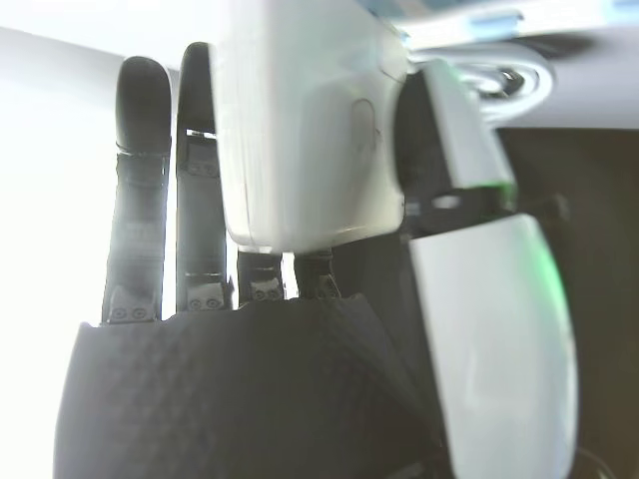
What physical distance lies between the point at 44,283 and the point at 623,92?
57.9 cm

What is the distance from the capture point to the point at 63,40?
11.16 inches

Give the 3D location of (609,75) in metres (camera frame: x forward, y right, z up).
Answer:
(0.238, 0.228, 0.138)

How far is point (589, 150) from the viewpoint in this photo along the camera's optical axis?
497 mm

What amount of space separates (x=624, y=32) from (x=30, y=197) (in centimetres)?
47.8

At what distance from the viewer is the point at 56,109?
0.30 meters

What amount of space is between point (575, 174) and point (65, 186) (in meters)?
0.72

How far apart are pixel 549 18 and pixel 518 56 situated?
100 millimetres

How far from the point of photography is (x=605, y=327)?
0.53 metres

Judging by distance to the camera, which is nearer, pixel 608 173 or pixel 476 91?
pixel 476 91

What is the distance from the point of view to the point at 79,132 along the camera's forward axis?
31.1cm

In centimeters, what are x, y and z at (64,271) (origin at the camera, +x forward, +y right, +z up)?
(31.0, -26.1, -2.4)

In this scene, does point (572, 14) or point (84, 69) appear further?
point (84, 69)

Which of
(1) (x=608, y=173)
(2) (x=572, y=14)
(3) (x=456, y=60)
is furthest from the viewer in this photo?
(1) (x=608, y=173)

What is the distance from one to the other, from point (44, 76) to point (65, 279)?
0.646ft

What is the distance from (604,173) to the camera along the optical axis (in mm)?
496

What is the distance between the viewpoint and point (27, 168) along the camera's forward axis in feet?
0.95

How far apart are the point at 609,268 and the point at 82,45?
791mm

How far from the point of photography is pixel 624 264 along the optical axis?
0.51m

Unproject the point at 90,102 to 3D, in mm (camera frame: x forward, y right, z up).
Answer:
(312, -238, 150)

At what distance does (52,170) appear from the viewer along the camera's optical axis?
0.30 m

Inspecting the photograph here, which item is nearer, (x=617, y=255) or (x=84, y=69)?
(x=84, y=69)

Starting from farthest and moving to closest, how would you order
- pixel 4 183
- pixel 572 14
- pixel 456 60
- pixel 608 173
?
pixel 608 173, pixel 4 183, pixel 456 60, pixel 572 14
